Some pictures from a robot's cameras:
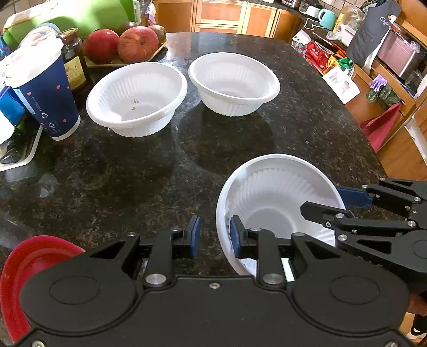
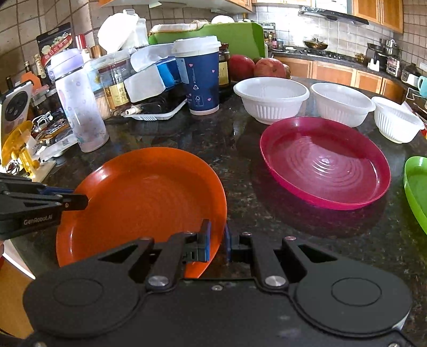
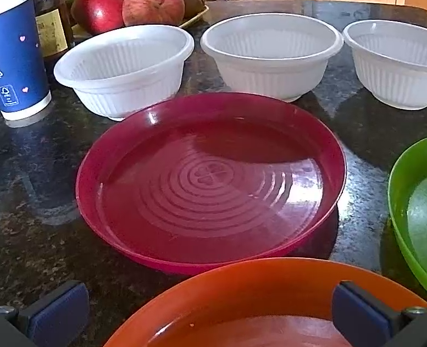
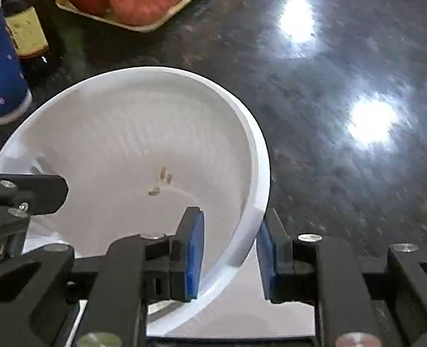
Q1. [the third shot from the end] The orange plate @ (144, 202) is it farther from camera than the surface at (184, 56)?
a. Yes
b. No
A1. b. No

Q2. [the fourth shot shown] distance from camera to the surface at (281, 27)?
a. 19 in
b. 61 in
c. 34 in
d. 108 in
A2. a. 19 in

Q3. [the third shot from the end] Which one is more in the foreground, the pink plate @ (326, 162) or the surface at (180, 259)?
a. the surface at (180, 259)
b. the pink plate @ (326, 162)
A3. a. the surface at (180, 259)

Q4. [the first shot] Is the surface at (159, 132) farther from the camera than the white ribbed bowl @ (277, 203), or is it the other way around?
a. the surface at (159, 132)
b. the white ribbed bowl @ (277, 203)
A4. a. the surface at (159, 132)

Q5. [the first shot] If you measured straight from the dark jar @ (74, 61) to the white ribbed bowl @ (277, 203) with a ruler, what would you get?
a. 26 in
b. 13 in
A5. b. 13 in

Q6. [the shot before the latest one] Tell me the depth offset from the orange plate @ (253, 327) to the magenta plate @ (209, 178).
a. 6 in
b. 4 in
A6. b. 4 in

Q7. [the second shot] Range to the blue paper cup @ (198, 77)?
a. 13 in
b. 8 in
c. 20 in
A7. a. 13 in

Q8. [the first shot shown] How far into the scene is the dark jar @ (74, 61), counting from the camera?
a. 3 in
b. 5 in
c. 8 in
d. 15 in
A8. c. 8 in

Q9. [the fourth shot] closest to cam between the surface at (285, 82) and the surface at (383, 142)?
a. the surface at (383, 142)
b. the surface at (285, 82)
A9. a. the surface at (383, 142)

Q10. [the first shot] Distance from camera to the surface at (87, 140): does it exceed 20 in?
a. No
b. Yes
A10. a. No

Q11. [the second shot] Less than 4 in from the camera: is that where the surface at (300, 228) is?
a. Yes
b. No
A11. b. No

